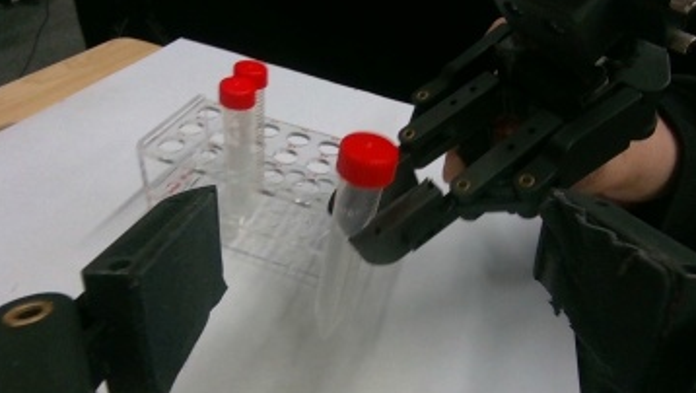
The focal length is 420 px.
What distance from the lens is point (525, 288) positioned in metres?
0.321

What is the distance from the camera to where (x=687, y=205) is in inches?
8.71

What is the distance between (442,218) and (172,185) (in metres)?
0.199

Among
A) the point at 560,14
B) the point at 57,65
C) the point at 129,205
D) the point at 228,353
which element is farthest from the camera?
the point at 57,65

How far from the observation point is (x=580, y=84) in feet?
0.529

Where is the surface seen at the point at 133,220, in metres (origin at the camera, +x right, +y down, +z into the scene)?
(-0.162, 0.018, 0.315)

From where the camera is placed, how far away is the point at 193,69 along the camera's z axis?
0.504 m

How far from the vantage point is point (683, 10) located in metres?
0.132

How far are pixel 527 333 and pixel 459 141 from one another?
0.554 ft

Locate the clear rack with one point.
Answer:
(269, 183)

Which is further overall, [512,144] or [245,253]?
[245,253]

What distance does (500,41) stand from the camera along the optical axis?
0.191 meters

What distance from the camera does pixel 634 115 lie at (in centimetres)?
15.5

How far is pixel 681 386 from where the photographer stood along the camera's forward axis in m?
0.067

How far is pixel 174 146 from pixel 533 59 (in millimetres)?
223

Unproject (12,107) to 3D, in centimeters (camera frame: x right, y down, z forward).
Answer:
(-34.6, -9.1, 42.6)

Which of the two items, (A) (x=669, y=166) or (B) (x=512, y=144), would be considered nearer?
(B) (x=512, y=144)

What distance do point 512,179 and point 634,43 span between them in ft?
0.224
